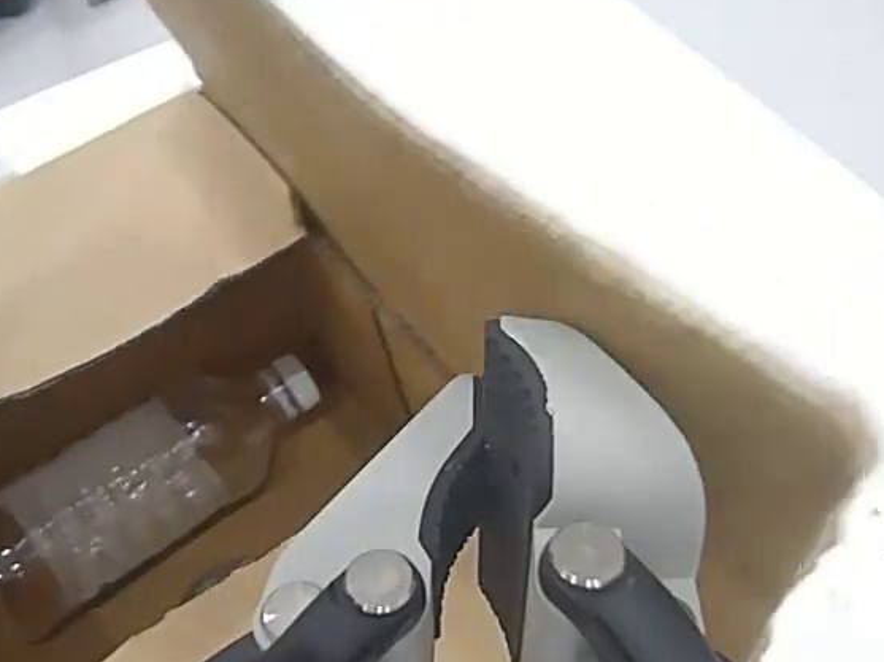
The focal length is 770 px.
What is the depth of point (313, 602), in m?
0.085
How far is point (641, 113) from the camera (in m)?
0.519
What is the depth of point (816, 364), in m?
0.395
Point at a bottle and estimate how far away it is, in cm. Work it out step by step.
Location: (81, 523)
Edge pixels: (96, 432), (167, 550)
Size in pixels = sqrt((167 - 96)**2 + (550 - 432)**2) = 138 px
Actual size ~ 6.4 cm
Depth = focal length * actual size / size in pixels = 770 * 6.4 / 138 = 35.7 cm
